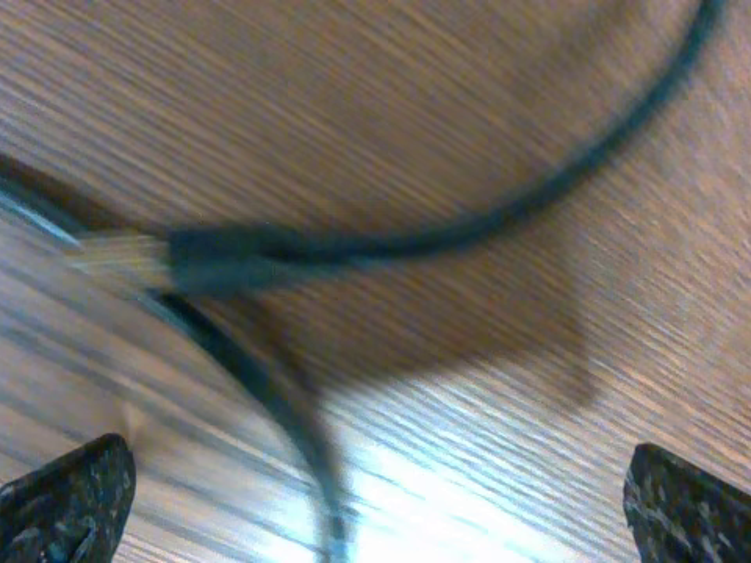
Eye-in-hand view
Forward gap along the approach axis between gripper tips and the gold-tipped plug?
15 mm
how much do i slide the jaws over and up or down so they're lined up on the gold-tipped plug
Left by 48 mm / up by 36 mm
